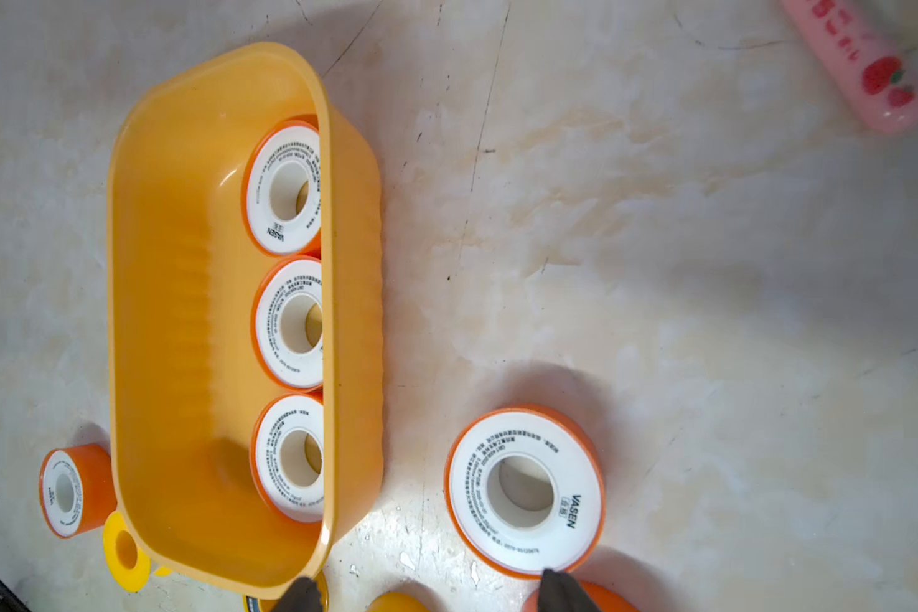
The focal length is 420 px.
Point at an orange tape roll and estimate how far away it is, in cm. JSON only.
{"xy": [78, 499], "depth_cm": 34.7}
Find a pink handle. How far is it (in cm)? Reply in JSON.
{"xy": [862, 60], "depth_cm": 14.6}
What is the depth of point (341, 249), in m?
0.192
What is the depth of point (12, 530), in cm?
44.5
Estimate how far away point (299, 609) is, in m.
0.082
